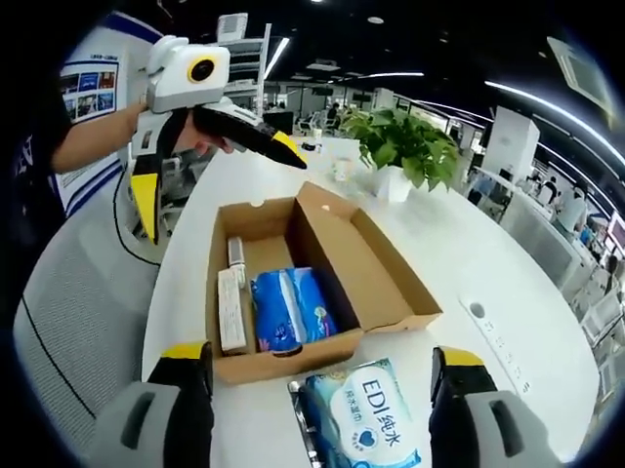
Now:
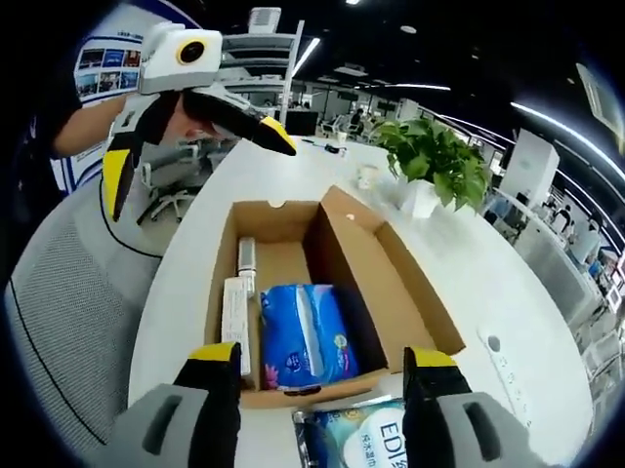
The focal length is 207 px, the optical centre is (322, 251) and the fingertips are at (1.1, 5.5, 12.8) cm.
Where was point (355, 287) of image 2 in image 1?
[330, 267]
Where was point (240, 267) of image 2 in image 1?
[231, 262]
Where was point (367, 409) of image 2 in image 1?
[349, 368]
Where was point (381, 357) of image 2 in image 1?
[354, 319]
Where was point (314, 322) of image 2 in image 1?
[296, 299]
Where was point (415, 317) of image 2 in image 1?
[392, 289]
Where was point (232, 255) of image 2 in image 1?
[223, 253]
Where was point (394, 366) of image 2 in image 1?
[366, 325]
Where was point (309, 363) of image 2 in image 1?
[293, 331]
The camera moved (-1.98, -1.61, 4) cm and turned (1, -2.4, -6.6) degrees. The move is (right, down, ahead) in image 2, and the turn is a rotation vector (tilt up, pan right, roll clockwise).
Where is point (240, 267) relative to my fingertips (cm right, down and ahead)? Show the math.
Match in image 1: (231, 262)
Lens distortion: too large to triangulate
Depth by eye ≈ 28.6 cm
Right of the camera ≈ -12.0 cm
Down from the camera ≈ 2.4 cm
From the fingertips = (right, down, depth) - fingertips = (-12.0, 2.4, 28.6) - (1.1, 5.5, 12.8) = (-13.1, -3.1, 15.8) cm
Between the fingers? no
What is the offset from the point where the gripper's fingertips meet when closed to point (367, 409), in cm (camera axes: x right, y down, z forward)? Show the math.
Match in image 1: (349, 368)
Lens distortion: too large to triangulate
Depth by eye ≈ 14.8 cm
Right of the camera ≈ 4.2 cm
Down from the camera ≈ 14.7 cm
From the fingertips = (right, down, depth) - fingertips = (4.2, 14.7, 14.8) - (1.1, 5.5, 12.8) = (3.1, 9.2, 2.0) cm
Between the fingers? no
